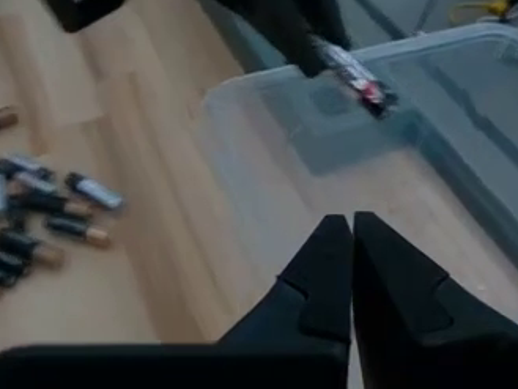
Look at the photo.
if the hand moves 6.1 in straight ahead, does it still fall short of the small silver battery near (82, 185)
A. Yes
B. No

A. Yes

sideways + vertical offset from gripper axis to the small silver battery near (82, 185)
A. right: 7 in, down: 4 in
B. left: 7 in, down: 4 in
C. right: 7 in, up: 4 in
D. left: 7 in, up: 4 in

B. left: 7 in, down: 4 in

